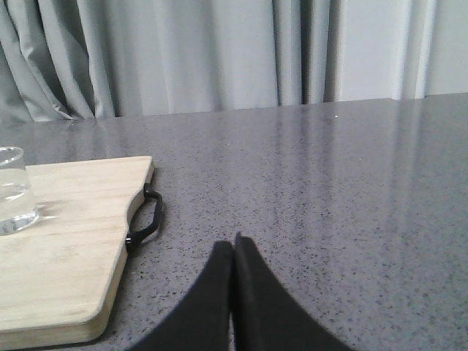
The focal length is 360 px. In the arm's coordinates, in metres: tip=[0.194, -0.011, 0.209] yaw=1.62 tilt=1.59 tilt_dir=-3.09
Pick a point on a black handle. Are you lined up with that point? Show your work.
Black handle: at (147, 218)
Spot straight below the gripper: below the picture
Offset right in the picture ≈ -0.091 m
Offset up in the picture ≈ 0.207 m
Picture right, in the arm's axes = (cos(yaw), sin(yaw)) = (cos(1.62), sin(1.62)) = (-0.049, 0.999)
Picture up, in the arm's axes = (-sin(yaw), cos(yaw)) = (-0.999, -0.049)
Move = offset right × picture right + offset up × picture up = -0.091 × (-0.049, 0.999) + 0.207 × (-0.999, -0.049) = (-0.202, -0.101) m
New position = tip + move = (0.194, -0.011) + (-0.202, -0.101) = (-0.008, -0.112) m
Distance to move = √((-0.202)² + (-0.101)²) = 0.226 m
Lined up (within 0.02 m)? 0.226 ≥ 0.02, so no
